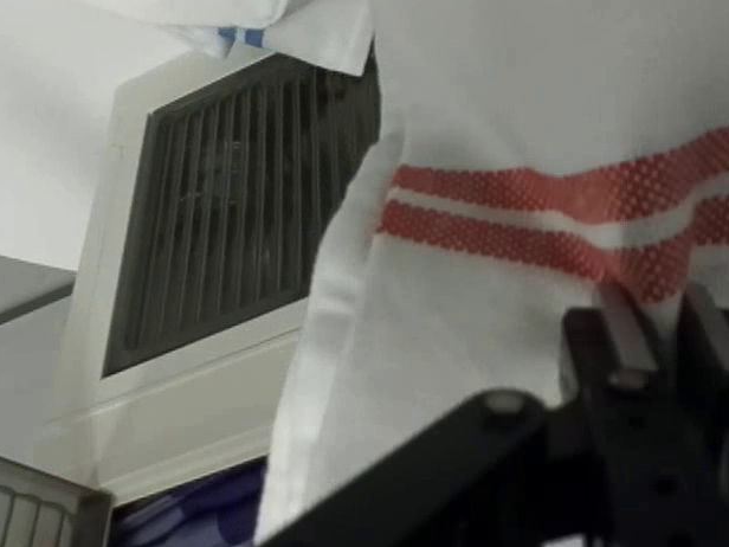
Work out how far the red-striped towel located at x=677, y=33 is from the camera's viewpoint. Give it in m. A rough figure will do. 0.16 metres.
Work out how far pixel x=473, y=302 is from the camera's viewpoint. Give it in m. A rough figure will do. 0.18 metres.
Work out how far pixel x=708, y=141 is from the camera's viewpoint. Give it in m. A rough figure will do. 0.16 metres.
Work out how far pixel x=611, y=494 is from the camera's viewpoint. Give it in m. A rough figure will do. 0.09 metres.
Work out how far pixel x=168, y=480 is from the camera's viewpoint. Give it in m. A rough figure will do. 0.40 metres.
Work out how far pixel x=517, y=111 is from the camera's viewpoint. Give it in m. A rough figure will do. 0.17 metres.
